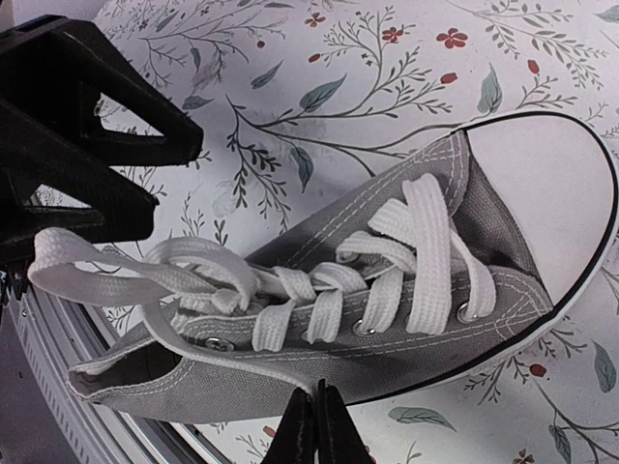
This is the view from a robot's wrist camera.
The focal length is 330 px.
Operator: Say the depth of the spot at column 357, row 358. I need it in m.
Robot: 0.103 metres
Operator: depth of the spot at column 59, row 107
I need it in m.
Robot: 0.102 metres
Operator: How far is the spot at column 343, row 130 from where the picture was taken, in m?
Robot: 0.168 metres
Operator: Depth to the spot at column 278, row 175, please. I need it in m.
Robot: 0.179 metres
